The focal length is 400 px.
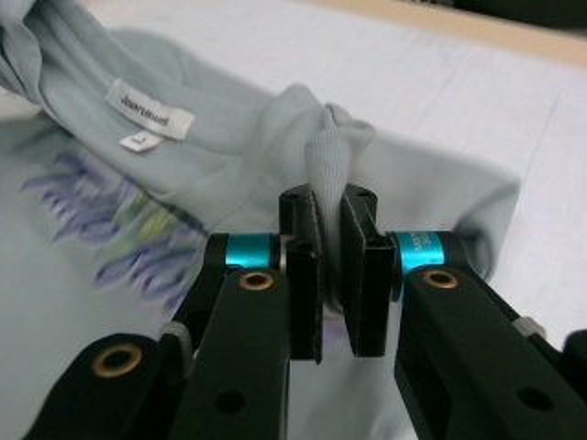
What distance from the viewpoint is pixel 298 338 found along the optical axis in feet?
0.298

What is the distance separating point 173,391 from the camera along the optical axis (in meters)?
0.061

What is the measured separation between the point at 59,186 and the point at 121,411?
226 millimetres

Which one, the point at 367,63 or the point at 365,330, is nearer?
the point at 365,330

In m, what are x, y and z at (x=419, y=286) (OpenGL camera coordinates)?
(0.023, -0.012, -0.073)

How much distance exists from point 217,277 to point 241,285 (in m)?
0.013

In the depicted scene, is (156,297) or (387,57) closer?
(156,297)

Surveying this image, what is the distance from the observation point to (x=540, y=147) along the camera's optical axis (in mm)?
239

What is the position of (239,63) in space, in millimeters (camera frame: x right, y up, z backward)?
(-44, 128, -324)

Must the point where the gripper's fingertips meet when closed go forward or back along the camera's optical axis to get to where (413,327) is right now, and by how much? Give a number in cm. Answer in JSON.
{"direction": "back", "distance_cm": 3.9}

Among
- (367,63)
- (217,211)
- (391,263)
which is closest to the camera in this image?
(391,263)

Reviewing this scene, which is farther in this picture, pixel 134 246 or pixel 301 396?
pixel 134 246

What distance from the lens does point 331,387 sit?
0.160 meters

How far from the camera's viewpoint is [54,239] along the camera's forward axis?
0.208m

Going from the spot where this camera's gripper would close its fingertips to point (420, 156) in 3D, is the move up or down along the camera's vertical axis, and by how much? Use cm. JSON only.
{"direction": "up", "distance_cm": 4.5}

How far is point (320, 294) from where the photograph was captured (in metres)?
0.091

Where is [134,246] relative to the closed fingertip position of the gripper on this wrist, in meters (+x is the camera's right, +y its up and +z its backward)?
(-0.088, -0.005, -0.091)

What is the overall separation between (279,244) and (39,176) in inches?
8.59

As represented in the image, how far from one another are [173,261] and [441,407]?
15.8cm

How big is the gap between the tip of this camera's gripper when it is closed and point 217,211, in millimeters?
87

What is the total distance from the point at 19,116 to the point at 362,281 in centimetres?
31.2

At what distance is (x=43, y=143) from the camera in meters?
0.262

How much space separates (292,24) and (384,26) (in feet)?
0.268

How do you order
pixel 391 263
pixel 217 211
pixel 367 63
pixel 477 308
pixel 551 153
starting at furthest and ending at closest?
pixel 367 63 > pixel 551 153 > pixel 217 211 > pixel 391 263 > pixel 477 308

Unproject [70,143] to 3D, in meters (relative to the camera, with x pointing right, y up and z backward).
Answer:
(-0.147, 0.050, -0.258)

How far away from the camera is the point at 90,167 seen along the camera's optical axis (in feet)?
0.793

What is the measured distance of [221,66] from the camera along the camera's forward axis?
32.2cm
